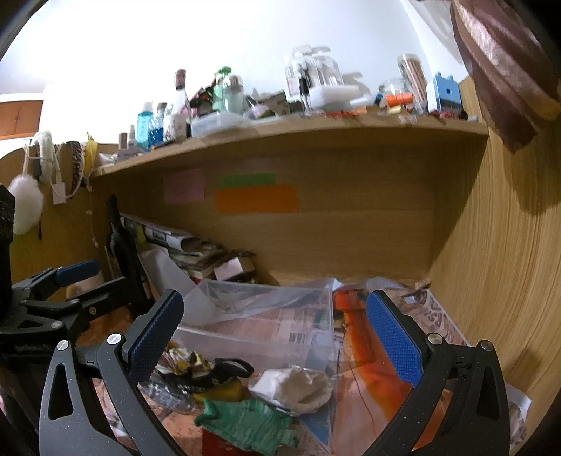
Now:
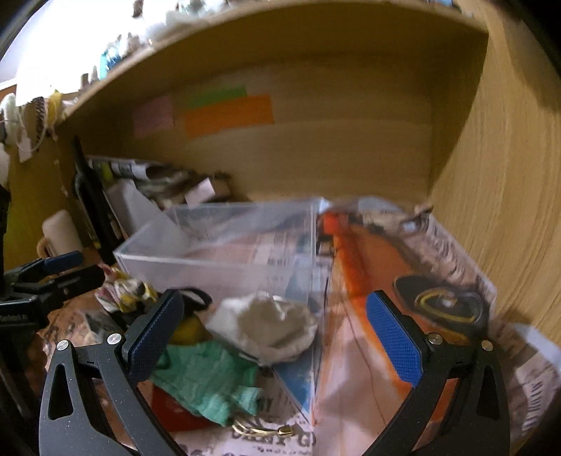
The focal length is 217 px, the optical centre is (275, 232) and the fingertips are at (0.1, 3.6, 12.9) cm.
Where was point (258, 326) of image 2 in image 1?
[291, 388]
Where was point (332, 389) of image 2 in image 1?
[344, 430]
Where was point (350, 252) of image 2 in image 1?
[358, 326]
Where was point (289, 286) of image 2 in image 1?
[309, 356]
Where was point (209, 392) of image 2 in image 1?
[260, 434]
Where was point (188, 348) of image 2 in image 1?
[234, 404]
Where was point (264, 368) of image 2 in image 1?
[294, 418]
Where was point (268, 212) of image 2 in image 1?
[289, 290]
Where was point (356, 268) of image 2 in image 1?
[363, 340]
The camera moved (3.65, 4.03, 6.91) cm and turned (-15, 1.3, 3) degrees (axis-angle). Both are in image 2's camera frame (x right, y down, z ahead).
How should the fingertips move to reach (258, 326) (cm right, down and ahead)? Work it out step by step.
In image 1: (291, 388)
Lens distortion: too large to triangulate
Depth: about 16.0 cm
Right of the camera: about -1.3 cm
Down from the camera: about 7.4 cm
From the fingertips = (right, down, depth) - fingertips = (-1.3, 7.4, 16.0) - (0.1, 3.6, 12.9) = (-1.4, 3.8, 3.1) cm
Between the fingers? no
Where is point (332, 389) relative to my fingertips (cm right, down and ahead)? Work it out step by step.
In image 1: (344, 430)
Lens distortion: too large to triangulate
Depth: about 14.0 cm
Right of the camera: about 4.7 cm
Down from the camera: about 13.0 cm
From the fingertips = (right, down, depth) - fingertips = (4.7, 13.0, 14.0) - (0.1, 3.6, 12.9) = (4.6, 9.4, 1.1) cm
Between the fingers? no
